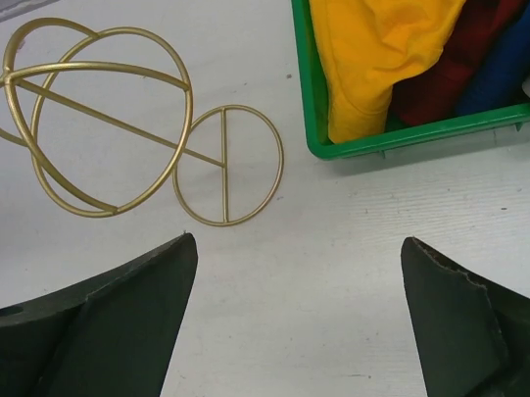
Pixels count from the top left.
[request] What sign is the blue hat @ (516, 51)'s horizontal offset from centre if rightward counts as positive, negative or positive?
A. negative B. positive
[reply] B
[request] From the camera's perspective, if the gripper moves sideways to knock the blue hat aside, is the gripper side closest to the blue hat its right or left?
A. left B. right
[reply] B
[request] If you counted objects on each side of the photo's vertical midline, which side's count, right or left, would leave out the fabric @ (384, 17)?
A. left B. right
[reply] A
